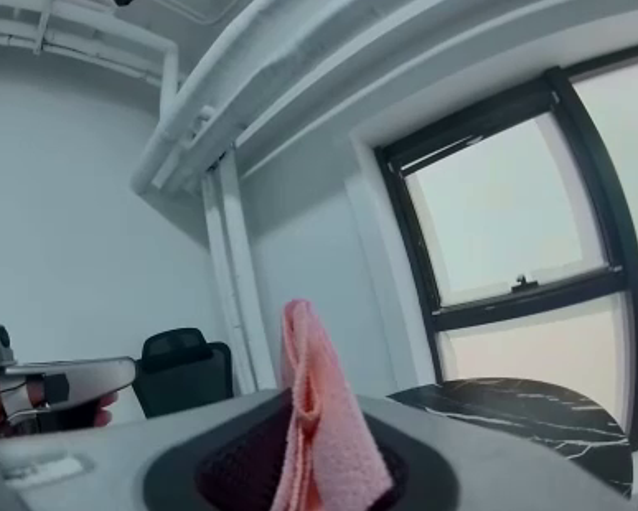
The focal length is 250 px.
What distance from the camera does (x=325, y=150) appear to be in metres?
1.067

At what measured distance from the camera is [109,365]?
0.458ft

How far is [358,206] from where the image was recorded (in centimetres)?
97.8

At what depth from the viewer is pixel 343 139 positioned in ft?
3.294

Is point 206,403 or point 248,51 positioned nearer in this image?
point 248,51

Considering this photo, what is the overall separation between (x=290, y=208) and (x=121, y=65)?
1.343 m

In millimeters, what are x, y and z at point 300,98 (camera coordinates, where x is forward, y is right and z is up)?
(1008, -76, 706)

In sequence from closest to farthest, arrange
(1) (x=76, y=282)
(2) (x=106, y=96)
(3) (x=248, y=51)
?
1. (3) (x=248, y=51)
2. (1) (x=76, y=282)
3. (2) (x=106, y=96)

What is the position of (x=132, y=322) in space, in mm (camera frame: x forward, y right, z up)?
(991, -891, -318)

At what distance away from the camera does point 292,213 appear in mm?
1189

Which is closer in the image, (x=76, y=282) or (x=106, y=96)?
(x=76, y=282)

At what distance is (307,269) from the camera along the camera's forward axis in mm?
1151

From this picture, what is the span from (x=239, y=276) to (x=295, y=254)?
28.4 centimetres

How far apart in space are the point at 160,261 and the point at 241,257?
50.5 centimetres

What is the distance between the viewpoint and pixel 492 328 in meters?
0.965

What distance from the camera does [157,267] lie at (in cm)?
117.4

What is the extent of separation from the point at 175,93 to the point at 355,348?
4.766ft
